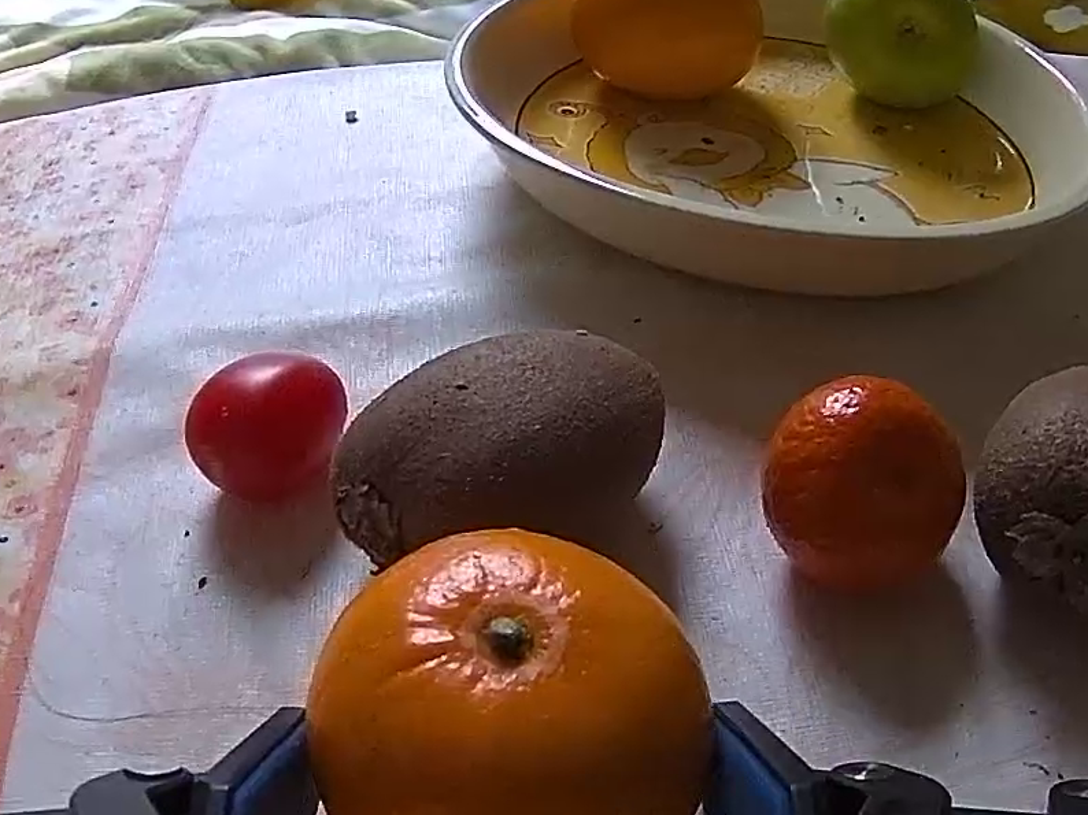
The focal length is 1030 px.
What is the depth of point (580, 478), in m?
0.176
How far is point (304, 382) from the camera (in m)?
0.204
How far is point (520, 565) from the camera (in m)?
0.134
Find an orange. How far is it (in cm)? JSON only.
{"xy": [511, 722], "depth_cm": 11.9}
